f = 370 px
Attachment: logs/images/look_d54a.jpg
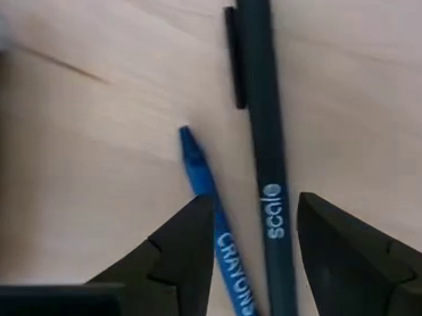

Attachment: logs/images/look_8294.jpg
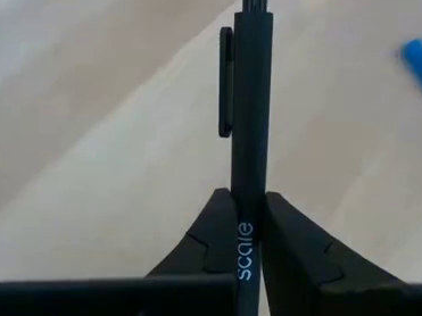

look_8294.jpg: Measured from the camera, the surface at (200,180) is 214 mm away.
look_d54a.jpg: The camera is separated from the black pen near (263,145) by 113 mm.
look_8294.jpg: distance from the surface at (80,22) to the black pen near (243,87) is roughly 161 mm
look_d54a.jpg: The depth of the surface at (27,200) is 140 mm.
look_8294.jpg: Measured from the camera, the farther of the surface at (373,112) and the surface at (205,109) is the surface at (373,112).
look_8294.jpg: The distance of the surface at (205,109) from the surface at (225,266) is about 168 mm.
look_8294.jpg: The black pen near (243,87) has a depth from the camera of 96 mm.
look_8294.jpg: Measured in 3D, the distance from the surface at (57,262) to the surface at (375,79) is 243 mm.
